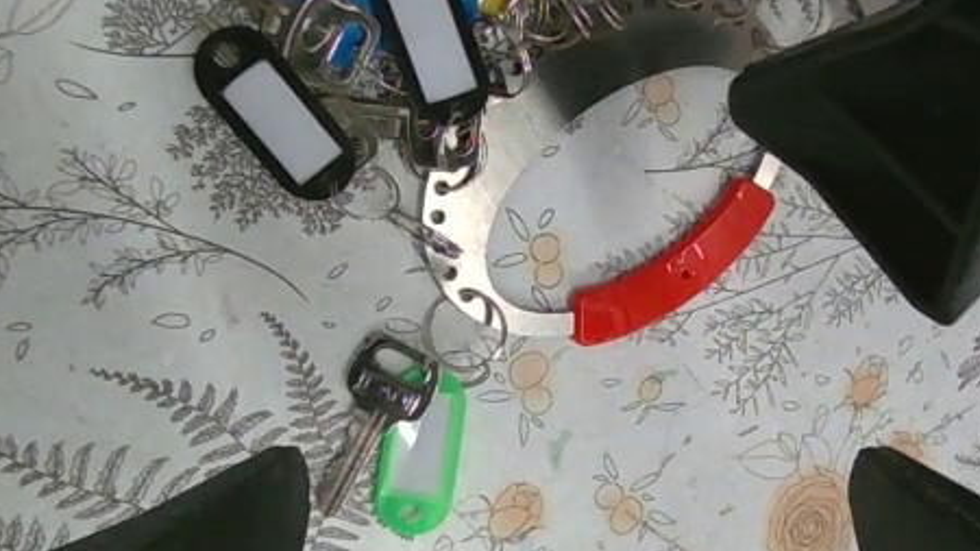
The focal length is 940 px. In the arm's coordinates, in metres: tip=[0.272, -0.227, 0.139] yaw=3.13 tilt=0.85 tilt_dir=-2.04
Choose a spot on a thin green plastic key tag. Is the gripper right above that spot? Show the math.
Thin green plastic key tag: pixel (421, 443)
Going straight down, the gripper lands at: (385, 350)
Gap right in the image: about 0.010 m
Gap up in the image: about -0.028 m
Image right, in the arm's axes = (cos(yaw), sin(yaw)) = (cos(3.13), sin(3.13)) = (-1.000, 0.012)
Image up, in the arm's axes = (-sin(yaw), cos(yaw)) = (-0.012, -1.000)
Move = gap right * image right + gap up * image up = 0.010 * (-1.000, 0.012) + (-0.028) * (-0.012, -1.000) = (-0.010, 0.028) m
New position = tip + move = (0.272, -0.227) + (-0.010, 0.028) = (0.262, -0.199) m
Length of the move = sqrt((-0.010)^2 + 0.028^2) = 0.030 m
Lined up (within 0.02 m)? 0.030 >= 0.02, so no
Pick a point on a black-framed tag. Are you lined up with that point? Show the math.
Black-framed tag: pixel (249, 83)
Going straight down, the gripper lands at: (385, 350)
Gap right in the image: about -0.033 m
Gap up in the image: about 0.070 m
Image right, in the arm's axes = (cos(yaw), sin(yaw)) = (cos(3.13), sin(3.13)) = (-1.000, 0.012)
Image up, in the arm's axes = (-sin(yaw), cos(yaw)) = (-0.012, -1.000)
Move = gap right * image right + gap up * image up = -0.033 * (-1.000, 0.012) + 0.070 * (-0.012, -1.000) = (0.032, -0.070) m
New position = tip + move = (0.272, -0.227) + (0.032, -0.070) = (0.304, -0.297) m
Length of the move = sqrt(0.032^2 + (-0.070)^2) = 0.077 m
Lined up (within 0.02 m)? 0.077 >= 0.02, so no
